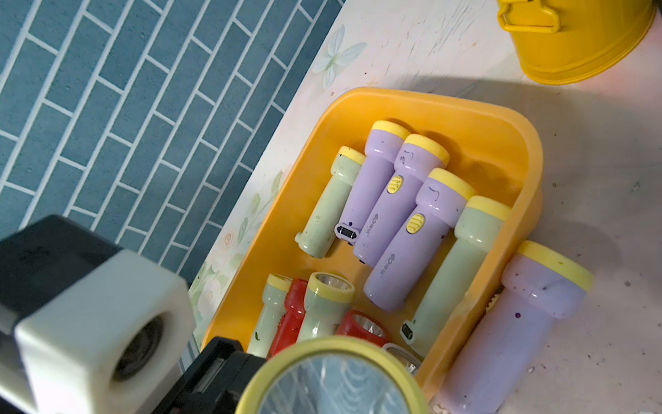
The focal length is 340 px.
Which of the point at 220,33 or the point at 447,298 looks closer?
the point at 447,298

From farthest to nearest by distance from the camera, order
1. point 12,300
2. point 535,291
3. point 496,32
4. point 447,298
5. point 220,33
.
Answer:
point 220,33, point 496,32, point 447,298, point 535,291, point 12,300

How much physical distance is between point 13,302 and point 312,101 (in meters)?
0.526

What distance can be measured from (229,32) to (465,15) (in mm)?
373

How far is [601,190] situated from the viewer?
247mm

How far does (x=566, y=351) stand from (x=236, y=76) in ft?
1.929

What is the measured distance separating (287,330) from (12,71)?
483mm

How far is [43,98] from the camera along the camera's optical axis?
0.474 metres

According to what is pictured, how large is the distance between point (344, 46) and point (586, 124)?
38.4cm

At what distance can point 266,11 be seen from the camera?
0.600 m

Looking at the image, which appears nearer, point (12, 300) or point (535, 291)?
point (12, 300)

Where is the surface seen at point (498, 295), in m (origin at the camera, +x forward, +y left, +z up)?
(0.235, -0.117, -0.059)

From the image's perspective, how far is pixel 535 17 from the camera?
0.248m

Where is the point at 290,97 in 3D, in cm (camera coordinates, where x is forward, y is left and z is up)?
(67.5, 8.0, 19.6)

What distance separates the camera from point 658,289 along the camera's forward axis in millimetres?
206

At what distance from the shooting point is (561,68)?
0.923ft

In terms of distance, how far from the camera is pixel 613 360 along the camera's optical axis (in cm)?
20.6

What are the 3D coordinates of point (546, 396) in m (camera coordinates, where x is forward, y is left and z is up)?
(0.219, -0.145, -0.119)

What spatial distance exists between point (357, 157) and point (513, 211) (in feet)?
0.608

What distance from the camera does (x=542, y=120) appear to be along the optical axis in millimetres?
295

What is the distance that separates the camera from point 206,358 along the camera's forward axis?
0.132m

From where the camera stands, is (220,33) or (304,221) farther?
(220,33)

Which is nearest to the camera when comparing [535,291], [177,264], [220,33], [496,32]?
[535,291]
